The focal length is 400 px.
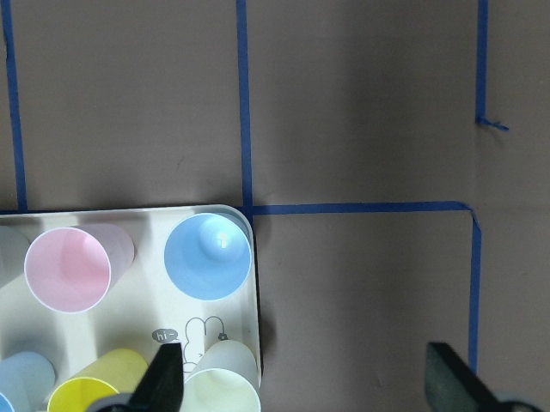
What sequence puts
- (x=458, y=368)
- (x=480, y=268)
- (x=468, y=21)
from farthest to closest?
(x=480, y=268), (x=468, y=21), (x=458, y=368)

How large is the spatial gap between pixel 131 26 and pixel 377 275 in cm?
36.2

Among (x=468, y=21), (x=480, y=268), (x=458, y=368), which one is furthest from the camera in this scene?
(x=480, y=268)

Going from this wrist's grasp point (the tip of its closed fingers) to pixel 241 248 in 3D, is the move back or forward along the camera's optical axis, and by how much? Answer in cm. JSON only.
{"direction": "forward", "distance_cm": 26.1}

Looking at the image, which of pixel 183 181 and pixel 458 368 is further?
pixel 183 181

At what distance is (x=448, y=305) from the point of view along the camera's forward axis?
429 millimetres

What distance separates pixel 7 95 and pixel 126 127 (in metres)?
0.128

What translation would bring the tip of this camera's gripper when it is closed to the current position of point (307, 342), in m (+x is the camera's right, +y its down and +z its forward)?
(0.021, 0.091, 0.277)

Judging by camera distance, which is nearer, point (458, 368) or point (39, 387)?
point (458, 368)

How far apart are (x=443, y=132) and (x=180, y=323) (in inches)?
13.54

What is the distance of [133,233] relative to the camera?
424mm

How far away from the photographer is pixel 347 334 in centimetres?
43.5

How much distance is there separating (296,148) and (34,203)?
28.5 cm

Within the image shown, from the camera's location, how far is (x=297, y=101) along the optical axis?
40.7 centimetres

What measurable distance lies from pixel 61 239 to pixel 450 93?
40.5 cm

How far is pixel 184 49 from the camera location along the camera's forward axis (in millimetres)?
404

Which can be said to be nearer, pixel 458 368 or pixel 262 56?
pixel 458 368

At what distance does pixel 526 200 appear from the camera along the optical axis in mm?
414

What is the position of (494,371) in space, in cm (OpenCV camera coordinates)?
(23.9, 18.0, 43.6)

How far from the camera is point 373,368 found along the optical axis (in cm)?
43.8

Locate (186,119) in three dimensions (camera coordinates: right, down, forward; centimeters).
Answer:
(-9.3, -9.1, 41.1)

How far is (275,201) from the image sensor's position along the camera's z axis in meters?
0.420

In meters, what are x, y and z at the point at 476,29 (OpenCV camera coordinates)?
(0.199, -0.178, 0.396)

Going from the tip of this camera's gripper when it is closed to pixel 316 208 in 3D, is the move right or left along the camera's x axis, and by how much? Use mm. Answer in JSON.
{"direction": "right", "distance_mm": 29}

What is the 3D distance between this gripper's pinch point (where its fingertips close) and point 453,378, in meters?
0.056

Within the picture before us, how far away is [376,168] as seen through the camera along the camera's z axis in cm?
41.4

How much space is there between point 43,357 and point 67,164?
216 millimetres
